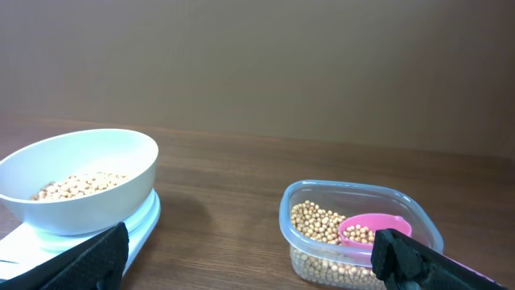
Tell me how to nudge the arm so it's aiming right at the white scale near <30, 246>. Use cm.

Left by 24.7 cm; down by 14.9 cm

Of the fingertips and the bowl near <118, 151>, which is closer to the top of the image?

The bowl near <118, 151>

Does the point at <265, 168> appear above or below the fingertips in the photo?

Above

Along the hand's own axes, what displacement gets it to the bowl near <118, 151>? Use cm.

Left by 20.0 cm; down by 9.5 cm; forward by 26.6 cm

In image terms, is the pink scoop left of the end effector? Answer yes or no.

No

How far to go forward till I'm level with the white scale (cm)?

13.9 cm

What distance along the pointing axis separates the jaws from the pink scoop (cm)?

17.3 cm

